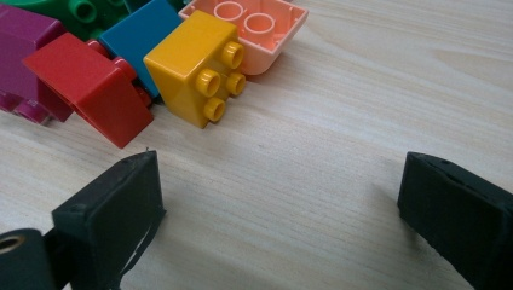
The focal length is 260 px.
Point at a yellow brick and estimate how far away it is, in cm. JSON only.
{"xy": [194, 69], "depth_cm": 8.8}
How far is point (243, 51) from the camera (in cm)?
10.0
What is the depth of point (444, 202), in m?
0.067
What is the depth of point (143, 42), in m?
0.103
